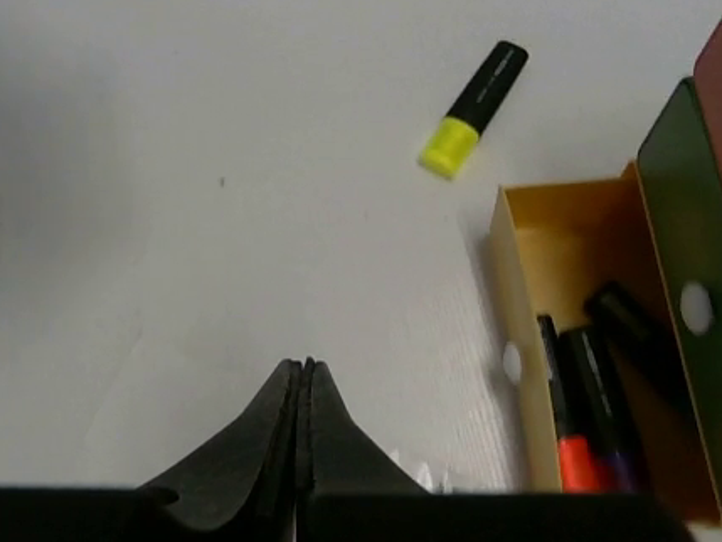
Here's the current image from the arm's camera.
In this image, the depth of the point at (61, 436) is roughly 402 mm.
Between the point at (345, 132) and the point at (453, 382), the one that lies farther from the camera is the point at (345, 132).
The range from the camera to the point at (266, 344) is 411 mm.
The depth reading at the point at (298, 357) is 407 mm.
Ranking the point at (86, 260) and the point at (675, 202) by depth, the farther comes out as the point at (86, 260).
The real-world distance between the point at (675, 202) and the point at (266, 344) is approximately 241 mm.
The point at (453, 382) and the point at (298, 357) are 96 mm apart.
